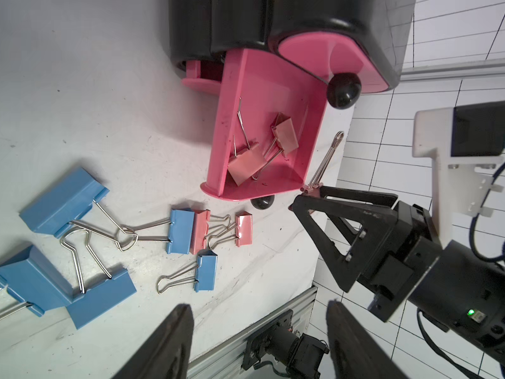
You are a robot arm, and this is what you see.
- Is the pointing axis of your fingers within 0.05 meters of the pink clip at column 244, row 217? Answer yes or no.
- No.
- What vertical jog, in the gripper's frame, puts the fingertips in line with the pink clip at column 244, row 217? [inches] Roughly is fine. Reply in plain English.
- The up/down offset of the pink clip at column 244, row 217 from the tool axis, in the gripper's own frame, is 4 inches down.
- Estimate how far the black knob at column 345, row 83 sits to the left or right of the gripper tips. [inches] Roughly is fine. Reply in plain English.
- The side offset from the fingertips to the black knob at column 345, row 83 works out to 3 inches to the right.
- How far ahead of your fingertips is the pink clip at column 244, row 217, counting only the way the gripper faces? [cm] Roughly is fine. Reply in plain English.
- The along-axis distance from the fingertips to the pink clip at column 244, row 217 works out to 23 centimeters.
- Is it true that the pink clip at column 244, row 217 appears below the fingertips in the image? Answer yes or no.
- No.
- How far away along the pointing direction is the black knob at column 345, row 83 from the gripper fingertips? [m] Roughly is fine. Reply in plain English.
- Looking down the gripper's axis, the fingertips are behind the black knob at column 345, row 83 by 0.14 meters.
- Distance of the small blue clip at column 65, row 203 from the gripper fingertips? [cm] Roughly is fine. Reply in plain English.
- Measured from the fingertips, the small blue clip at column 65, row 203 is 16 centimeters away.
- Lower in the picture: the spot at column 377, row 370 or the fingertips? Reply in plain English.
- In the picture, the spot at column 377, row 370 appears lower than the fingertips.
